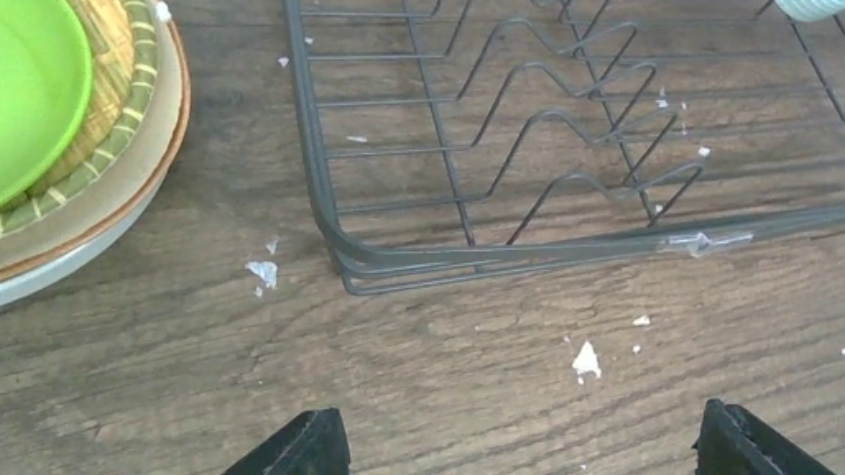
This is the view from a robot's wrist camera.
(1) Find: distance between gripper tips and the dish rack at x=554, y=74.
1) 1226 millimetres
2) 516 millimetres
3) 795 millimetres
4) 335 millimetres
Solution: 4)
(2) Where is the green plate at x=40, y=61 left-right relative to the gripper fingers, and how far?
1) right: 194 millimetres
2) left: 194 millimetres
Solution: 2)
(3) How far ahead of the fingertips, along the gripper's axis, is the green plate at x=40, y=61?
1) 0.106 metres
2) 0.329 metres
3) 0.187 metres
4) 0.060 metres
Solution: 3)
